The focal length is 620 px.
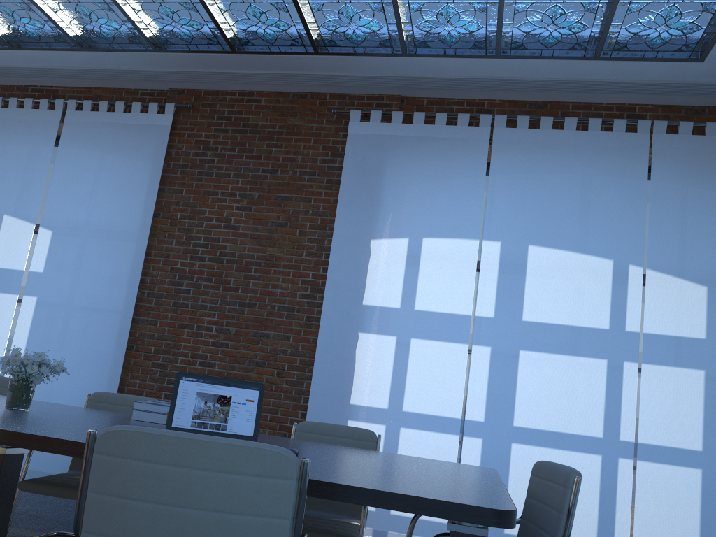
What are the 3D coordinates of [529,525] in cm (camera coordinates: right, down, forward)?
(73, 99, 264)

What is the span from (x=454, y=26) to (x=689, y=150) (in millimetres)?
2262

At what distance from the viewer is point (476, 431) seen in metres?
5.07

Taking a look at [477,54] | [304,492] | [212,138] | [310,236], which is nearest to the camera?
[304,492]

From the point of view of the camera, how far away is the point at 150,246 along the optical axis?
19.8 feet

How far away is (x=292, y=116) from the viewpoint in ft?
19.9

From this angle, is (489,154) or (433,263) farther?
(489,154)

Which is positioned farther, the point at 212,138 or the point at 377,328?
the point at 212,138

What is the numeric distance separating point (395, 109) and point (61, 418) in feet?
13.7

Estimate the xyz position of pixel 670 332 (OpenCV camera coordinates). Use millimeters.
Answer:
(2499, 314, 4959)

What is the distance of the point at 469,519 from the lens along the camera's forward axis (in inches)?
69.3

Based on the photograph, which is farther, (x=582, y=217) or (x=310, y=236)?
(x=310, y=236)

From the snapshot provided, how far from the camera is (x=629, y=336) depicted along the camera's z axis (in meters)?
5.01

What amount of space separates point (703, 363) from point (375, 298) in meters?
2.68

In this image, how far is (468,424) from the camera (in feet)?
16.7

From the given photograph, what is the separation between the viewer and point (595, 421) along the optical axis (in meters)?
4.92

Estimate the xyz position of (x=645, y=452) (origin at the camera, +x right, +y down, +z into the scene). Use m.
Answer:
(2.23, 1.24, 4.81)

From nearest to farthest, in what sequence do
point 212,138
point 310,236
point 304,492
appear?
1. point 304,492
2. point 310,236
3. point 212,138

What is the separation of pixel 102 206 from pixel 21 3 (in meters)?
1.86

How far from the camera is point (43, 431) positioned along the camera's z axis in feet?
7.15

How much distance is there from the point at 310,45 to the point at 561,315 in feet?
10.2

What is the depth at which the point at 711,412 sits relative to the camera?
4.79m

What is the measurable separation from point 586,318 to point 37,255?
17.1ft
